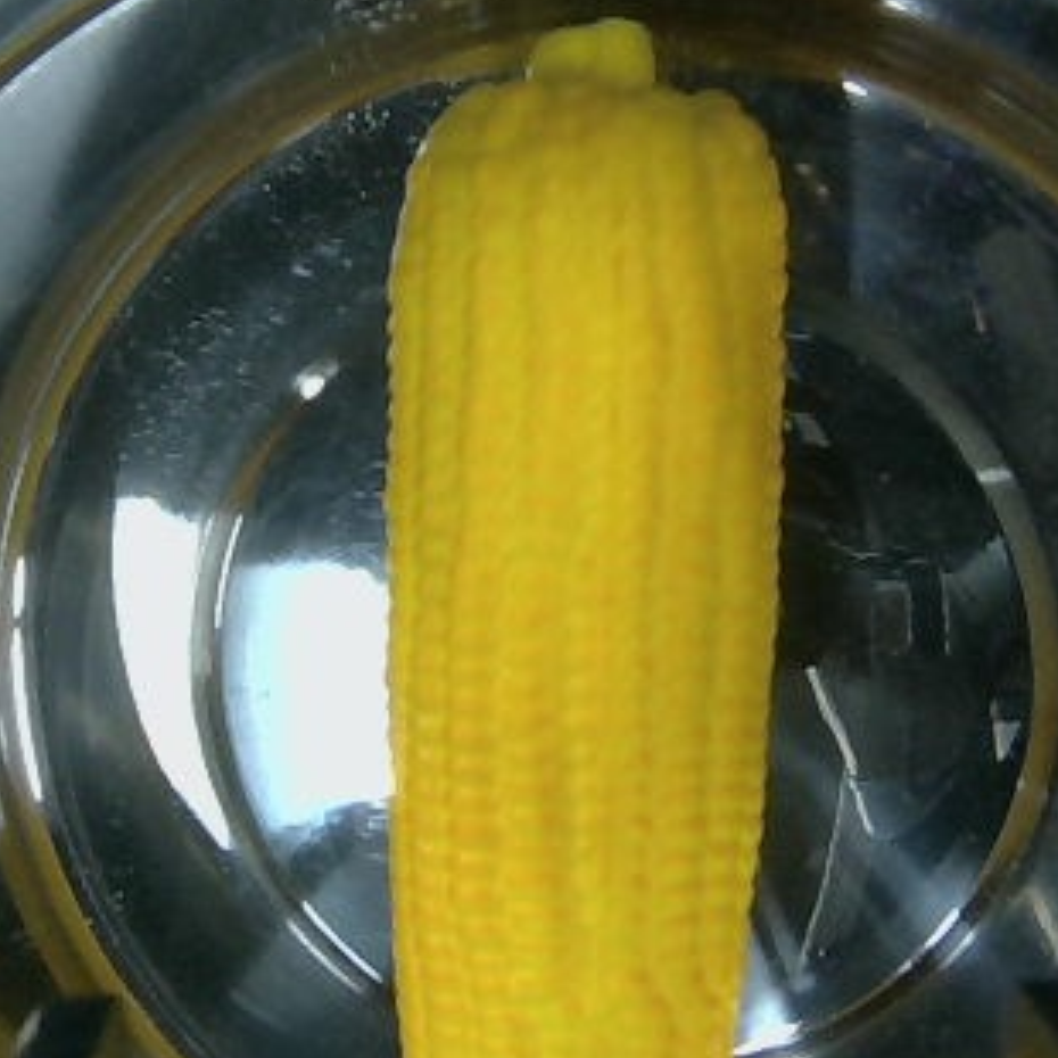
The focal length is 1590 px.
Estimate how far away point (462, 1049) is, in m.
0.205
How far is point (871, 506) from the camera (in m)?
0.247
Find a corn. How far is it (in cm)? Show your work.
Position in the image: (588, 250)
Edges: (391, 649), (770, 655)
Size in the image = sqrt((770 - 391)^2 + (655 - 649)^2) = 379 px
Actual size: about 4.7 cm
Distance = focal length * actual size / size in the image = 1590 * 4.7 / 379 = 19.7 cm
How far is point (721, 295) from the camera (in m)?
0.184
